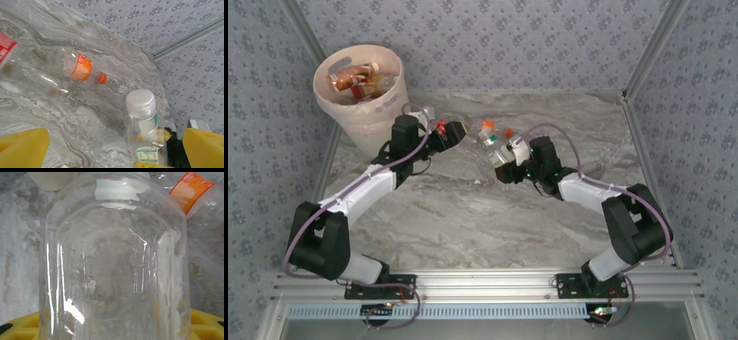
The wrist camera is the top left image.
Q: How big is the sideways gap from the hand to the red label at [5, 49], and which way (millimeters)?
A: left by 157
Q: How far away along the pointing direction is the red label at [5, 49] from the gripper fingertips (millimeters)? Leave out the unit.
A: 126
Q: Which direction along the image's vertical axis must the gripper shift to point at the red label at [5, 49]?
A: up
